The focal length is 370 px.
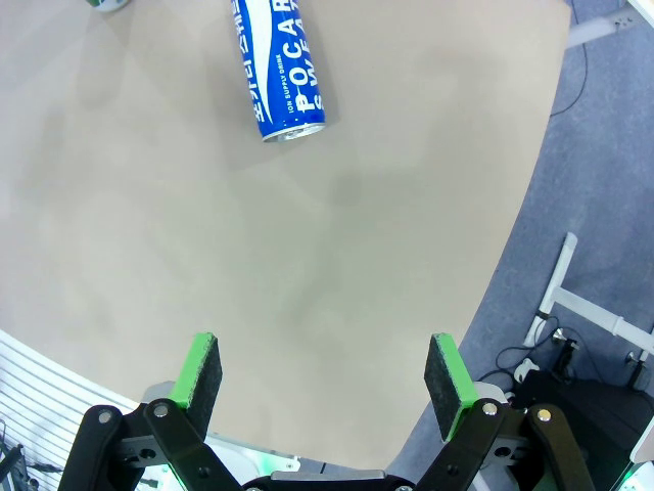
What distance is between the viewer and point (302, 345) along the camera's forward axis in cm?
34.5

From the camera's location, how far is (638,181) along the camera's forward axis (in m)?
1.28

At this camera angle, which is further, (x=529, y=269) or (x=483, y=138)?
(x=529, y=269)

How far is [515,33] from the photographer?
30.4 cm

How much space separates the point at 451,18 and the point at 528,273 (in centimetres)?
124.4

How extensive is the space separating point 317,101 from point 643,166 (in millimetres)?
1835

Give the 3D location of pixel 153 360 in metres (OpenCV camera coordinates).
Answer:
(-0.174, 0.108, 0.334)

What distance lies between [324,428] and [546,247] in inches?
50.38

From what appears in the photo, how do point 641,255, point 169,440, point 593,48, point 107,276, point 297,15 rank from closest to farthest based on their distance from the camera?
point 169,440 → point 297,15 → point 107,276 → point 593,48 → point 641,255

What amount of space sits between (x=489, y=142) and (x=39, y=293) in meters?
0.48

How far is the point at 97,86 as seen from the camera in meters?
0.28

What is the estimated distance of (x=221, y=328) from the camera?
334 millimetres

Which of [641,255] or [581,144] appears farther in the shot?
[641,255]

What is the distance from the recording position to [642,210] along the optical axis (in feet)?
4.31

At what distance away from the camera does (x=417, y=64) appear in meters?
0.30

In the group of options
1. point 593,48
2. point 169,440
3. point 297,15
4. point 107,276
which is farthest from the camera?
point 593,48

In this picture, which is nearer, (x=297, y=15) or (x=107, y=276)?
(x=297, y=15)

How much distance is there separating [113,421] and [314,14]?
1.088 feet

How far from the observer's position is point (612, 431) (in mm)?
842

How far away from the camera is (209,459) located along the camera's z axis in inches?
2.84

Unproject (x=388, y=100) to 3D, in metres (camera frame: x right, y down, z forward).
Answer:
(0.054, -0.134, 0.308)

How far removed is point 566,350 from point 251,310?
1.51 metres

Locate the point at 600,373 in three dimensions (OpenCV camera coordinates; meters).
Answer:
(1.380, 0.615, 1.454)
